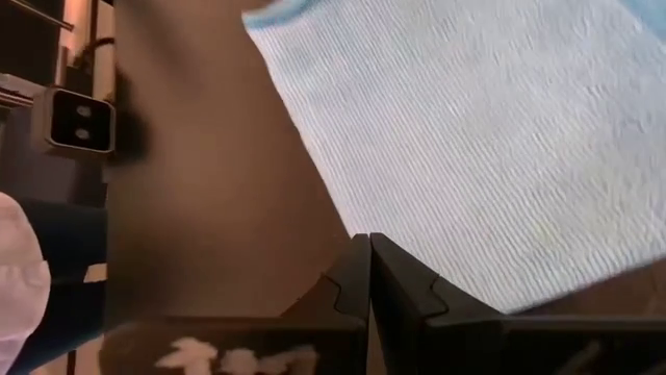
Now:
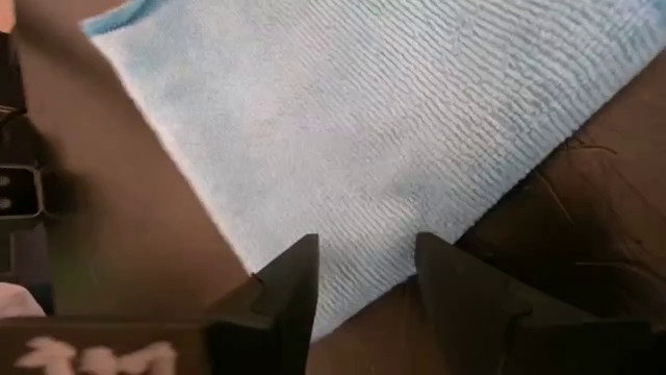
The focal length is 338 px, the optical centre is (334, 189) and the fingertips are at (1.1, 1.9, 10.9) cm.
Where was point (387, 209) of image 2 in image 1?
[510, 257]
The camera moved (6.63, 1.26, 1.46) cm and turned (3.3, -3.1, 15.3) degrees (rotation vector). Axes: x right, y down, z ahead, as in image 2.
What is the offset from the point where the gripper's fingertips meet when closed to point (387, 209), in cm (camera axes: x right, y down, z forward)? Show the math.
In image 1: (510, 257)
Lens distortion: small
Corrected for the turn = (510, 257) rotated by (-3.3, 3.1, -15.3) degrees = (551, 226)
Parallax in x = 551 − 387 = 164 px
Pixels from centre = 551 − 334 = 217 px
Depth = (focal length × move right − pixels from centre × move ahead) ÷ parallax = (338 × 6.63 − 217 × 1.46) ÷ 164 = (2240.94 − 316.82) ÷ 164 = 1924.12 ÷ 164 = 11.7 cm
Right of the camera = (x − centre x) × depth ÷ focal length = (387 − 334) × 11.7 ÷ 338 = 1.8 cm
Down from the camera = (y − centre y) × depth ÷ focal length = (209 − 189) × 11.7 ÷ 338 = 0.7 cm
Offset = (right, down, depth) − fingertips = (1.8, 0.7, 11.7) − (1.1, 1.9, 10.9) = (0.7, -1.2, 0.8) cm
Would the fingertips close on that exact spot? maybe
